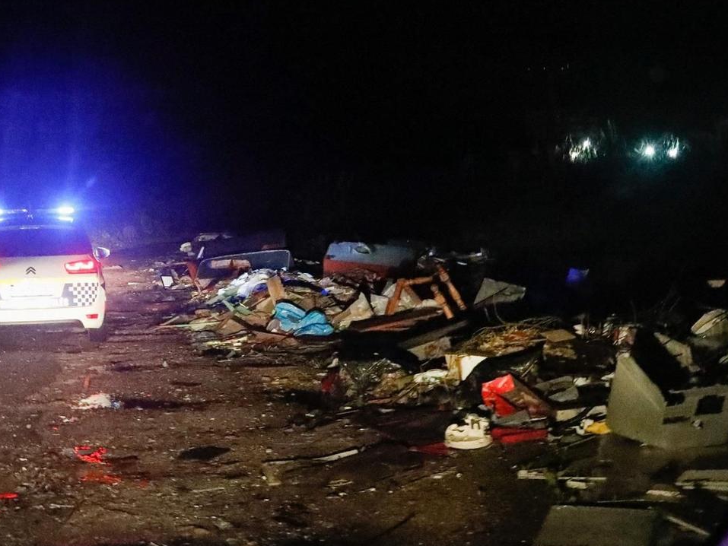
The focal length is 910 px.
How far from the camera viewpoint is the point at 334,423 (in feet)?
27.4

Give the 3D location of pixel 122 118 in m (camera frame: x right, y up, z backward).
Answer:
(-10.58, 6.81, -39.19)

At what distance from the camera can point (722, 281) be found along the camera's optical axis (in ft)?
34.3

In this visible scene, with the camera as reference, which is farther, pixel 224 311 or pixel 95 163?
pixel 95 163

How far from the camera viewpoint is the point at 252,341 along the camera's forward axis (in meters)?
11.9

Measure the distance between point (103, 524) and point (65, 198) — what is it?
26.4m

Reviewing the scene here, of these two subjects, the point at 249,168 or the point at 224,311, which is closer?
the point at 224,311

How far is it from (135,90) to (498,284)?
31.4 meters

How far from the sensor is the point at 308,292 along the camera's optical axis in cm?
1374

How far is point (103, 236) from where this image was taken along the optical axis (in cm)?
2576

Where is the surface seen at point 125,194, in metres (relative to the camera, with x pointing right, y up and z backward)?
(-8.72, 2.90, -32.61)

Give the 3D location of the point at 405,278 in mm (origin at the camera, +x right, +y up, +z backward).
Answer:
(590, -88, -13447)

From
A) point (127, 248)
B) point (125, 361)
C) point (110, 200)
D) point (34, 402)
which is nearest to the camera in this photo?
point (34, 402)

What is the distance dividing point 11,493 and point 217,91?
114ft

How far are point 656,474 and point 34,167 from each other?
30.3 metres

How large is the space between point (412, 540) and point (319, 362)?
16.3 ft

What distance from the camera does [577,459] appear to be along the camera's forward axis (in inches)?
271

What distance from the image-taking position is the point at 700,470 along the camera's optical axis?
6.34 metres

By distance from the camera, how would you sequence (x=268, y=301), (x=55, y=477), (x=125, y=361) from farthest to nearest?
1. (x=268, y=301)
2. (x=125, y=361)
3. (x=55, y=477)

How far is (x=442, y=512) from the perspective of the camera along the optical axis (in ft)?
20.4

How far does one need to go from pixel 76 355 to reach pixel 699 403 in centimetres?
719

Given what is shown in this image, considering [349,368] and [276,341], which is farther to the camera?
[276,341]

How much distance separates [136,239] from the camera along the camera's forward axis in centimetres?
2587
